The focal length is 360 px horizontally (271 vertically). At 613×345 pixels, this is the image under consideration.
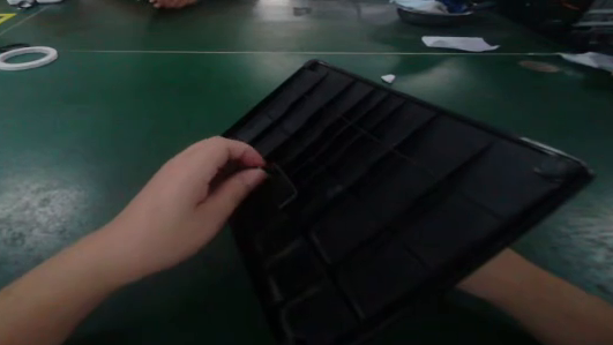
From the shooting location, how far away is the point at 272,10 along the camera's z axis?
2.768 feet

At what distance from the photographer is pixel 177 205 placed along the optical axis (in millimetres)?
218

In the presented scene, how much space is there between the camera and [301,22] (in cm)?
80.2

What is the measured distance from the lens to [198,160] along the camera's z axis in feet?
0.753

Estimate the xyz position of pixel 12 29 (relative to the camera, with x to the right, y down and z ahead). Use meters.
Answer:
(-0.640, -0.389, 0.595)

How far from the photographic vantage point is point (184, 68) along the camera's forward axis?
59.2 centimetres

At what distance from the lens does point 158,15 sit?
30.73 inches

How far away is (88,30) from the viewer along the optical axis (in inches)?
26.06

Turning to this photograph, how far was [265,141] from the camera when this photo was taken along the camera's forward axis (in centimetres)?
31.2

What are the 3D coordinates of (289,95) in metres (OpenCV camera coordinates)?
(-0.012, -0.088, 0.325)

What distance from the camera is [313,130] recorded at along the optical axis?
0.282 meters
